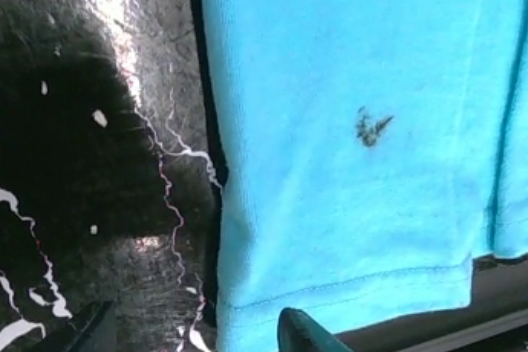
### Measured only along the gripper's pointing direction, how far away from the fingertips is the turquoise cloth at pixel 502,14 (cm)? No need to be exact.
about 8 centimeters

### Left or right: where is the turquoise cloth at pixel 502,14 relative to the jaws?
right

